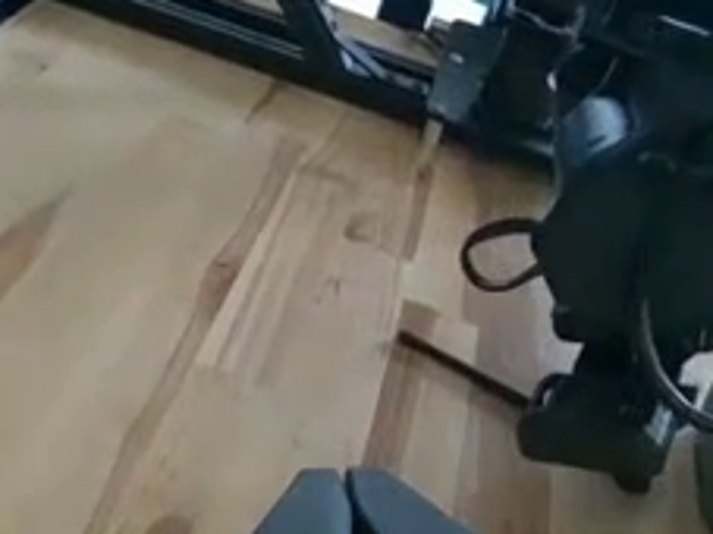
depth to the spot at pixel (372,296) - 563 millimeters
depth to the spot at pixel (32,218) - 527 millimeters
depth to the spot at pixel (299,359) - 500 millimeters
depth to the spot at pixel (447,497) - 453 millimeters
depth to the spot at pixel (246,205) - 601 millimeters
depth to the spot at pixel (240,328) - 504 millimeters
